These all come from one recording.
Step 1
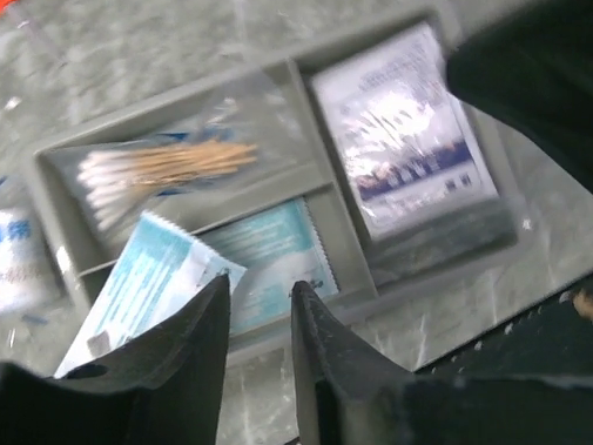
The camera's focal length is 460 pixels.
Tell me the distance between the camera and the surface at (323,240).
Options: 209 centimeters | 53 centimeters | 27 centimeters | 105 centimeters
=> 27 centimeters
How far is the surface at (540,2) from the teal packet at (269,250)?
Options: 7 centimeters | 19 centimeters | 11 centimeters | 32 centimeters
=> 19 centimeters
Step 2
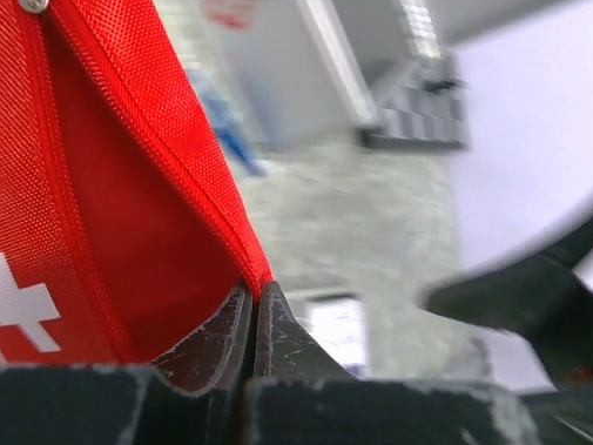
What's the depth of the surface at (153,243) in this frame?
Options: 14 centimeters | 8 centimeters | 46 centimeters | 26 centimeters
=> 14 centimeters
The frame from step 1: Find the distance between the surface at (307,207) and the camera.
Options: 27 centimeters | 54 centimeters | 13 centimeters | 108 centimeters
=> 27 centimeters
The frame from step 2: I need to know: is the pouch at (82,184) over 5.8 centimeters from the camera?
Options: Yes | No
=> Yes
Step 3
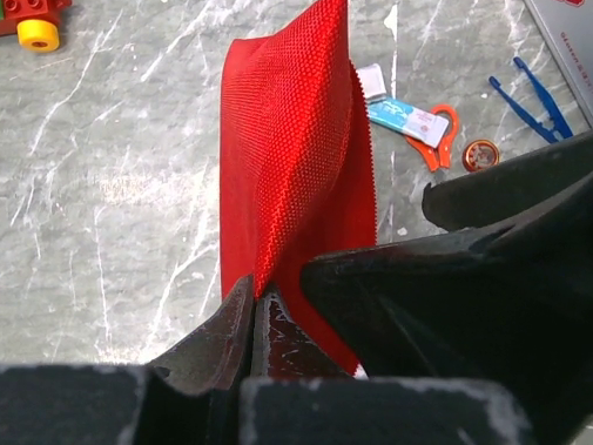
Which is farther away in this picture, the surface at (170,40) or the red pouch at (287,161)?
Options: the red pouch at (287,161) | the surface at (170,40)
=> the surface at (170,40)
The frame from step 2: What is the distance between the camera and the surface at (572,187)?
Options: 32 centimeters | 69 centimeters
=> 69 centimeters
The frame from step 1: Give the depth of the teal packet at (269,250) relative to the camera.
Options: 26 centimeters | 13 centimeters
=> 26 centimeters
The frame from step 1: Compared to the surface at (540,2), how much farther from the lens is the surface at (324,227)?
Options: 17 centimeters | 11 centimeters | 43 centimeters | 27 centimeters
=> 17 centimeters
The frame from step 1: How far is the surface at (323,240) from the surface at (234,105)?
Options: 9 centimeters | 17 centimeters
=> 9 centimeters
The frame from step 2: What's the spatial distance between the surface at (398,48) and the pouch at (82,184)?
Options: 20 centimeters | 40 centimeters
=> 40 centimeters
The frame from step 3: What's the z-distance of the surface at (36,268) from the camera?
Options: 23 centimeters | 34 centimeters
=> 34 centimeters
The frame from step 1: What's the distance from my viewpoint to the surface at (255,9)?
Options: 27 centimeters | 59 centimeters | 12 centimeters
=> 27 centimeters
